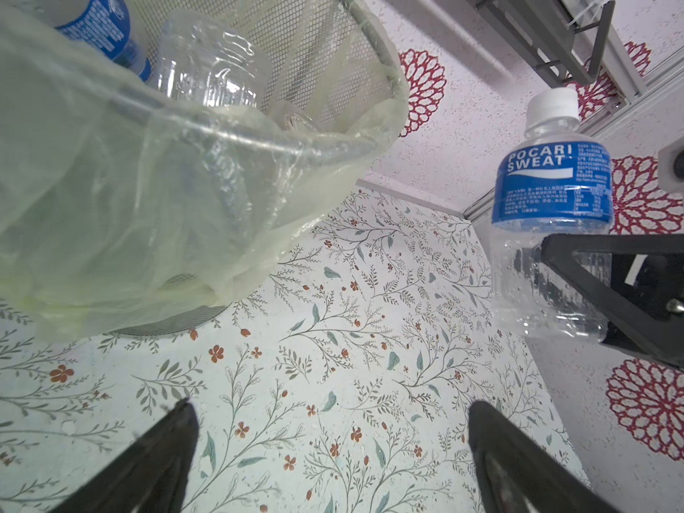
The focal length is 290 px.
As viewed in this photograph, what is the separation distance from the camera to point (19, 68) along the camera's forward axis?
68 mm

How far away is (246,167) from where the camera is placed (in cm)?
10.0

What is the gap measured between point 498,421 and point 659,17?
751 mm

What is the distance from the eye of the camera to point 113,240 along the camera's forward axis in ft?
0.345

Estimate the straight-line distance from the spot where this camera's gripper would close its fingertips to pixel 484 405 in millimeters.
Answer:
45

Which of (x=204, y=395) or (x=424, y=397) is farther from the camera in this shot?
(x=424, y=397)

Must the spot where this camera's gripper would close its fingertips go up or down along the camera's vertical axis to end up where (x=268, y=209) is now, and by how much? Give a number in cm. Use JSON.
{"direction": "up", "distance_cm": 6.8}

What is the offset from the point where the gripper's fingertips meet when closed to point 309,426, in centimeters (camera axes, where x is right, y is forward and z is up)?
(-3.7, 23.6, -13.4)

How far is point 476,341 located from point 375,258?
25.8 centimetres

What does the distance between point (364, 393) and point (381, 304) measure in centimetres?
13.7

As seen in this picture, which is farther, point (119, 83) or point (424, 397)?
point (424, 397)

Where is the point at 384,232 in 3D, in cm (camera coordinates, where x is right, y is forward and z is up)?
(8.4, 57.1, 4.6)

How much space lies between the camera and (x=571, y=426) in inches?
25.00

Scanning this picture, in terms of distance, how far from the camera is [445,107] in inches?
21.88

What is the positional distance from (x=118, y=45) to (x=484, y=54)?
1.716 ft

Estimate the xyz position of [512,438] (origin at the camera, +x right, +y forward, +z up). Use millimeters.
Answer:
(44, 75, -44)

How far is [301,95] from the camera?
0.837 ft

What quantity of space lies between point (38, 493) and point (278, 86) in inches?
14.10

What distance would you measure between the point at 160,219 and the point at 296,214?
5.3 centimetres

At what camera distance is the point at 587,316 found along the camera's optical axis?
174mm

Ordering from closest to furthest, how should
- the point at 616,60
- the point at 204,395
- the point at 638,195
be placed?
the point at 204,395 < the point at 616,60 < the point at 638,195

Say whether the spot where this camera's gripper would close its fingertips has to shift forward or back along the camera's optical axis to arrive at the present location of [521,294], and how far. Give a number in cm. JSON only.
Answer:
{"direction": "forward", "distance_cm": 9.0}

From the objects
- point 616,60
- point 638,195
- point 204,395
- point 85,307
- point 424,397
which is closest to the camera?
point 85,307

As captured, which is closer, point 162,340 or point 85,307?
point 85,307

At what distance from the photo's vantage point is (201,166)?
94 mm

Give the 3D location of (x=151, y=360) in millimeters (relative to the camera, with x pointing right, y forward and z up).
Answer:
(-188, 283, -96)

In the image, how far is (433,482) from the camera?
380 millimetres
